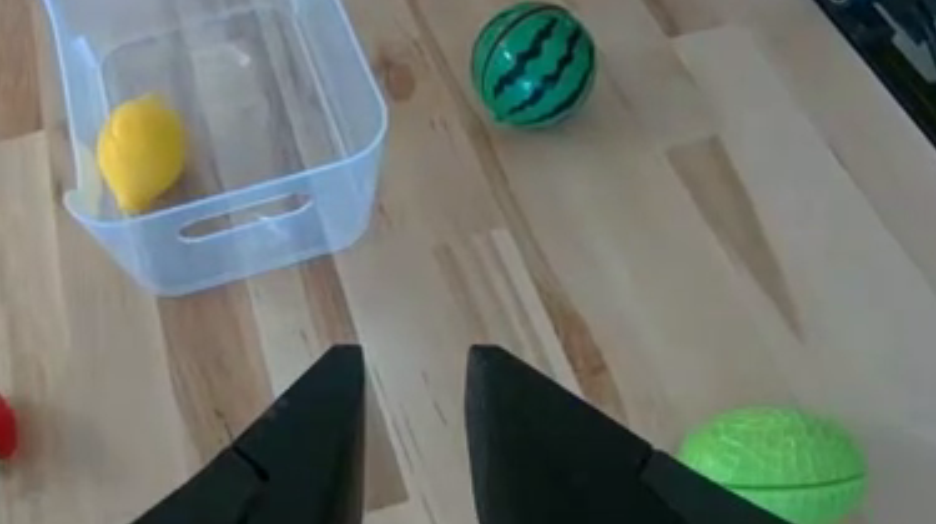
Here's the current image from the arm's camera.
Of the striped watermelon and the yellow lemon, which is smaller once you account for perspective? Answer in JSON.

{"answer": "yellow lemon"}

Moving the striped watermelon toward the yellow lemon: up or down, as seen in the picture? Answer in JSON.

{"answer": "down"}

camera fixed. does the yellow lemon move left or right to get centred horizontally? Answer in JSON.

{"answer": "right"}

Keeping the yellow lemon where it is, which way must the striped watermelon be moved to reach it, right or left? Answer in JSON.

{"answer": "left"}

